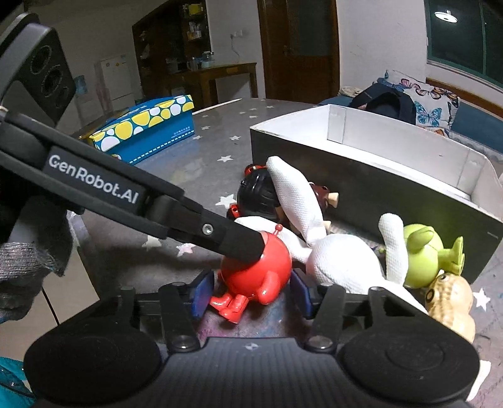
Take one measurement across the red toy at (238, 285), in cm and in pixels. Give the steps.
Physical size ≈ 6.5 cm
Edges: (211, 305), (288, 251)
Size in pixels = √((288 - 211)² + (305 - 251)²) = 94 px
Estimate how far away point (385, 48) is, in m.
1.289
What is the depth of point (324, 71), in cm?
190.9
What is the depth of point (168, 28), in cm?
276.6
